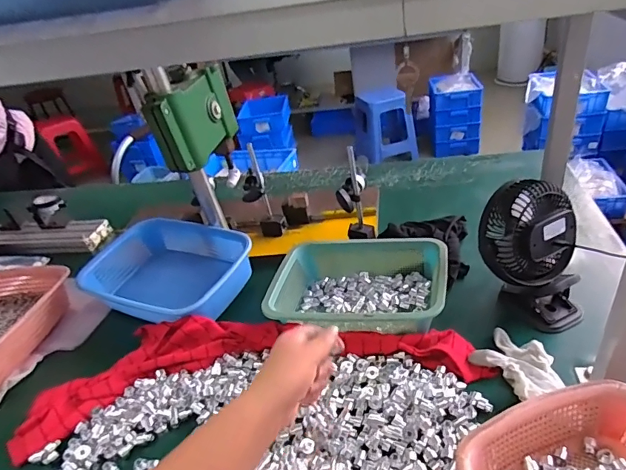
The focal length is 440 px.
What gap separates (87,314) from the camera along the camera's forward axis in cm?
86.2

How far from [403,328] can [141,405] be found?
374mm

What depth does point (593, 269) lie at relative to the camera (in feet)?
2.232

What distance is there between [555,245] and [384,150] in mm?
2162

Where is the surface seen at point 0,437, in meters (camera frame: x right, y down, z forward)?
(-0.439, 0.292, 0.659)

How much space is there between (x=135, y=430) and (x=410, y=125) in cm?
254.2

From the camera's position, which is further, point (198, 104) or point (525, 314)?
point (198, 104)

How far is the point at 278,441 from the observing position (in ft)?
1.740

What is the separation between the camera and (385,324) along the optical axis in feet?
2.097

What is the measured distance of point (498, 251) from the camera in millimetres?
590

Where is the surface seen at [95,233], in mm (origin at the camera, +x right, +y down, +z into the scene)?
(-477, 5, 1070)

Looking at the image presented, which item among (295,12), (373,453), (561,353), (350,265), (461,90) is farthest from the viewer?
(461,90)

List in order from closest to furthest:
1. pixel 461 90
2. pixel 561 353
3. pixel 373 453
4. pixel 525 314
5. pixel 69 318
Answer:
pixel 373 453 → pixel 561 353 → pixel 525 314 → pixel 69 318 → pixel 461 90

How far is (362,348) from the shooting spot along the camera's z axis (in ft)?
1.986

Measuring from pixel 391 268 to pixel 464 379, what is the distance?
0.827 feet

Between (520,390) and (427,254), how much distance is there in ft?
0.923

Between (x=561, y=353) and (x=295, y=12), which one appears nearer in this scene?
(x=295, y=12)

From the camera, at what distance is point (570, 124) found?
61.4 centimetres

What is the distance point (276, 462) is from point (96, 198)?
1.092m

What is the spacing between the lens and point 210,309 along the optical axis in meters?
0.744

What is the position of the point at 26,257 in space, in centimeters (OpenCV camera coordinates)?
(-60.4, 5.8, 103.3)

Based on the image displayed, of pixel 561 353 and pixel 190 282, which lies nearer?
pixel 561 353

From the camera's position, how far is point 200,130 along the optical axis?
79.5cm
